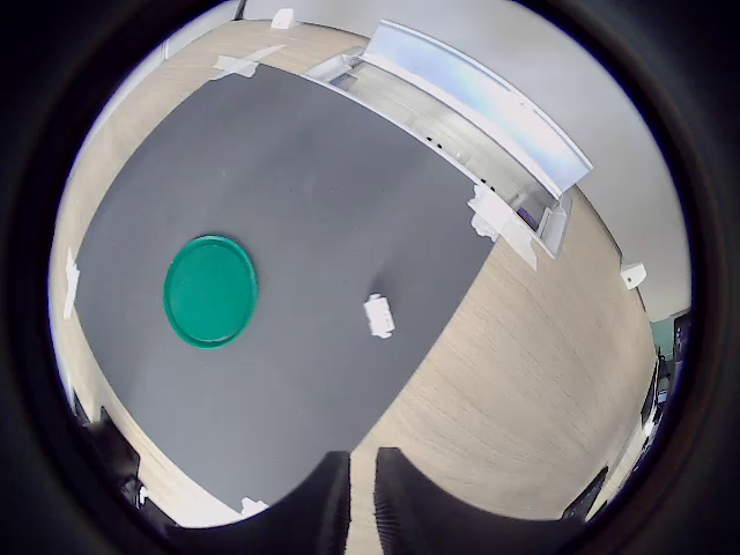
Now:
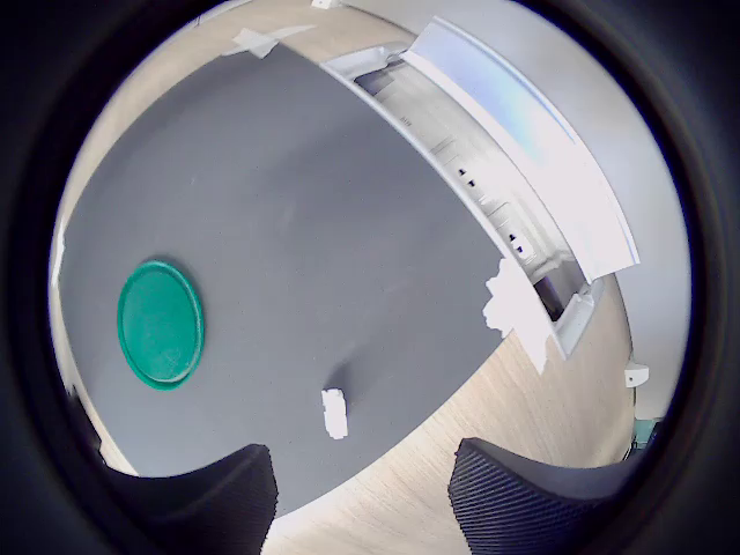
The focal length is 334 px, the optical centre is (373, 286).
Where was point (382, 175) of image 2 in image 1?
[371, 143]
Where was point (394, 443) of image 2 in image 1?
[433, 342]
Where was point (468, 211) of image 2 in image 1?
[440, 157]
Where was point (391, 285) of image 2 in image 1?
[397, 214]
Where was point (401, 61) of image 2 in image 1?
[362, 62]
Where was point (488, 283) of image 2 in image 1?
[469, 203]
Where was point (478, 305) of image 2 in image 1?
[465, 220]
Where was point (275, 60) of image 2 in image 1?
[261, 77]
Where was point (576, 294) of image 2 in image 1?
[547, 208]
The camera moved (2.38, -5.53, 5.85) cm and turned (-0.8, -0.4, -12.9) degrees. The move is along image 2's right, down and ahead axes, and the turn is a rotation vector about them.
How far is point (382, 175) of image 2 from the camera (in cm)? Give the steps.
Match in image 1: (371, 143)
Lens distortion: too large to triangulate
Depth by eye ≈ 21.4 cm
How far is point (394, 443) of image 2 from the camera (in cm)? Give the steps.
Match in image 1: (433, 342)
Lens distortion: too large to triangulate
Depth by eye ≈ 19.5 cm
